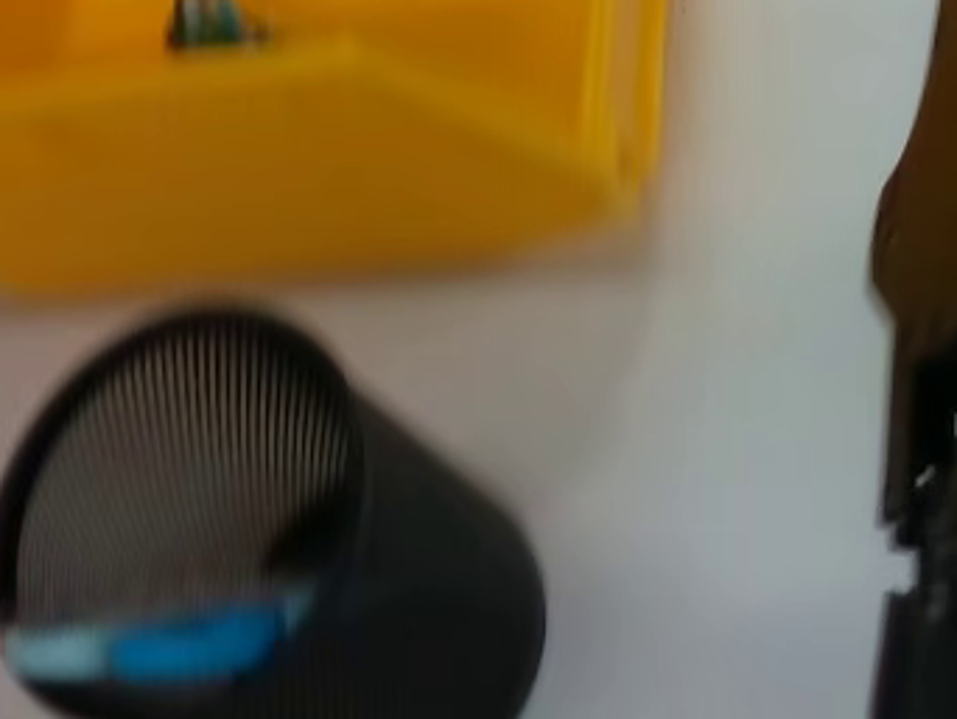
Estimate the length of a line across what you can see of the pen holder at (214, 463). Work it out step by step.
Actual span ≈ 12.5 cm
Edge pixels: (10, 471), (541, 630)
Span in the image = √((541 - 10)² + (630 - 471)²) = 554 px
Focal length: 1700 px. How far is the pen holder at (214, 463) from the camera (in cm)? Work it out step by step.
Distance from the camera = focal length × actual span / span in the image = 1700 × 12.5 / 554 = 38.4 cm
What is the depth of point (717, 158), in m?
0.449
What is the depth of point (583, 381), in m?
0.432
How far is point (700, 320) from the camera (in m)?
0.429
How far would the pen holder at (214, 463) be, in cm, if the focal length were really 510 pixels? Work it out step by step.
Distance from the camera = focal length × actual span / span in the image = 510 × 12.5 / 554 = 11.5 cm
